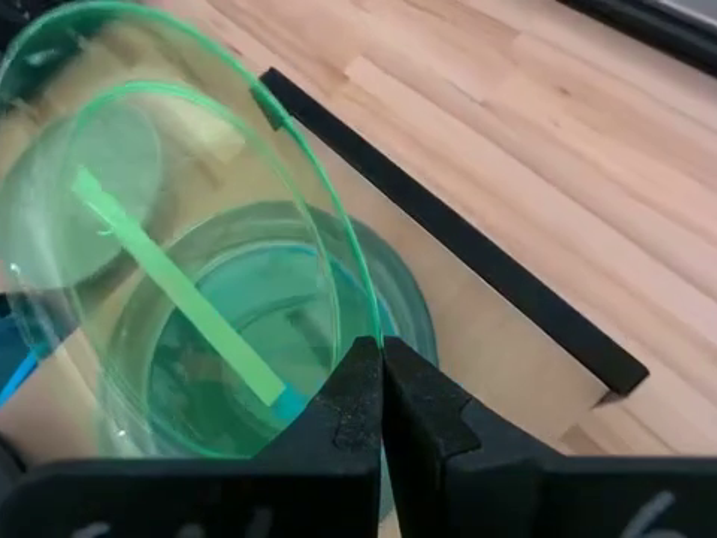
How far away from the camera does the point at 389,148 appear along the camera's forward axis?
408 millimetres

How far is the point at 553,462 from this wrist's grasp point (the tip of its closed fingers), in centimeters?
7.2

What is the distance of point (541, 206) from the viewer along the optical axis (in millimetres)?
359

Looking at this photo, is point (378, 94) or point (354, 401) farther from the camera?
point (378, 94)

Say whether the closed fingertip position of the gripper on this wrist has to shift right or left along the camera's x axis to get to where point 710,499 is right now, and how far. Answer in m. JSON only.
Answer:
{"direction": "right", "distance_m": 0.021}

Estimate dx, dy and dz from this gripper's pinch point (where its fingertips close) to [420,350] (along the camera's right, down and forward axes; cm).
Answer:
(1.8, 1.2, 8.0)

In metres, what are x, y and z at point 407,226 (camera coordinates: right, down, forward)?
(0.022, -0.019, 0.222)

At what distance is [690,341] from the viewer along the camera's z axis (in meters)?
0.306

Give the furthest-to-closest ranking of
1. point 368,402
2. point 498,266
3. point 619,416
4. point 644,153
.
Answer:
point 644,153 → point 619,416 → point 498,266 → point 368,402

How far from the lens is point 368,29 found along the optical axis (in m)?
0.457

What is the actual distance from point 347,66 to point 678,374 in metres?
0.357

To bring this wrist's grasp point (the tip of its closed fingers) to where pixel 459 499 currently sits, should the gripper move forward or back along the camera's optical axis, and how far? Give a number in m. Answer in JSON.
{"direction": "back", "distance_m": 0.052}

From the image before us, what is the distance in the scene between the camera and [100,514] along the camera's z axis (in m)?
0.035

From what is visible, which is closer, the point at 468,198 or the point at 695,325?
the point at 695,325

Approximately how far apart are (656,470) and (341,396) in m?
0.046

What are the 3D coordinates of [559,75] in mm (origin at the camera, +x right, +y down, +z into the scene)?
(159, -153, 390)

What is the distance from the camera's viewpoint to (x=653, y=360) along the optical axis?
308 mm

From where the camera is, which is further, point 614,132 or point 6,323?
point 6,323

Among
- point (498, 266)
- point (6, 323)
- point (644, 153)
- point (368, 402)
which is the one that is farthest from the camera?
point (6, 323)

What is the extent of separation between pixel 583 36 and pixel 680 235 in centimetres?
18.1

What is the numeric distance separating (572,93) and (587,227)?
113 mm

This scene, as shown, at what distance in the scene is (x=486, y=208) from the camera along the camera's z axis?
0.369 metres

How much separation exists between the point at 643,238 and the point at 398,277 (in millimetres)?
220

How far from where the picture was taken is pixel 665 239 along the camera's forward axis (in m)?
0.330

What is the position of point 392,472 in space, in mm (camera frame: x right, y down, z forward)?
(6, 38, 90)

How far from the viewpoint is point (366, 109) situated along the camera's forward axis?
42.7 centimetres

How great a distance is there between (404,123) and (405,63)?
6.3 cm
